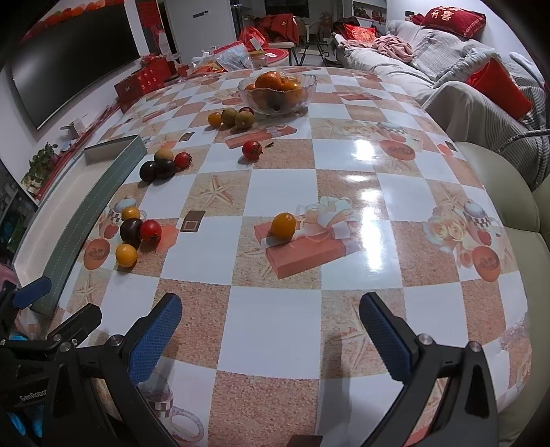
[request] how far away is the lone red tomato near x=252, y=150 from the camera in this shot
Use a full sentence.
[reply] The depth of the lone red tomato near x=252, y=150 is 21.7cm.
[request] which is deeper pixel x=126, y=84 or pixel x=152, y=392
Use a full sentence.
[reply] Checking pixel x=126, y=84 against pixel x=152, y=392, the farther from the camera turns out to be pixel x=126, y=84.
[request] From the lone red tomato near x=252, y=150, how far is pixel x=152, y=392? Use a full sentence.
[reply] The estimated distance from pixel x=152, y=392 to the lone red tomato near x=252, y=150 is 24.6cm.
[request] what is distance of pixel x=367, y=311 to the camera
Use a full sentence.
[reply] From the lens, pixel x=367, y=311 is about 9.8cm away.
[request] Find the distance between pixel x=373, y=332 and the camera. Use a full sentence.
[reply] From the lens, pixel x=373, y=332 is about 8.9cm away.
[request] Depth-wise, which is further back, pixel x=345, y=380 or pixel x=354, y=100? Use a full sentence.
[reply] When pixel x=345, y=380 and pixel x=354, y=100 are compared by camera distance, the farther is pixel x=354, y=100.
